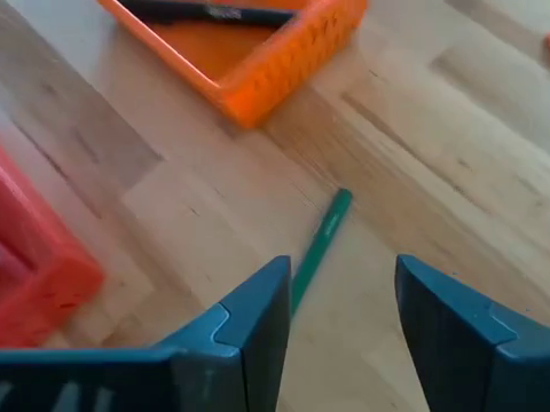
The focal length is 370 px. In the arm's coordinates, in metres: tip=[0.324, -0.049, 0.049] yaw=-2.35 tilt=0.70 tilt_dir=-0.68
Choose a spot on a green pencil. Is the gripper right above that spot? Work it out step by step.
Green pencil: at (320, 243)
Where the gripper would land: (349, 293)
Error right in the picture ≈ -0.013 m
Error up in the picture ≈ 0.023 m
Picture right, in the arm's axes = (cos(yaw), sin(yaw)) = (cos(-2.35), sin(-2.35)) = (-0.703, -0.711)
Picture up, in the arm's axes = (-sin(yaw), cos(yaw)) = (0.711, -0.703)
Move = error right × picture right + error up × picture up = -0.013 × (-0.703, -0.711) + 0.023 × (0.711, -0.703) = (0.025, -0.007) m
Target = tip + move = (0.324, -0.049) + (0.025, -0.007) = (0.349, -0.056) m
Length of the move = √(0.025² + (-0.007)²) = 0.026 m
Lined up (within 0.02 m)? 0.026 ≥ 0.02, so no
